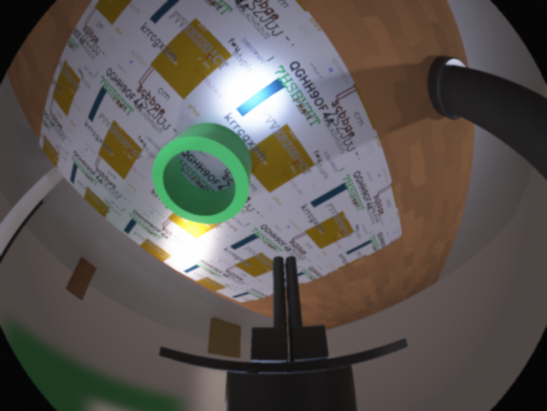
Question: Could you estimate how much farther the spot at (372, 300) is from the camera than the spot at (379, 191)?
Answer: 30.4 cm, approximately.

Question: The spot at (432, 211) is how far from the camera?
Answer: 28.0 cm from the camera.

Question: From the viewpoint of this shot, is the spot at (232, 139) under 30 cm away?
Answer: yes

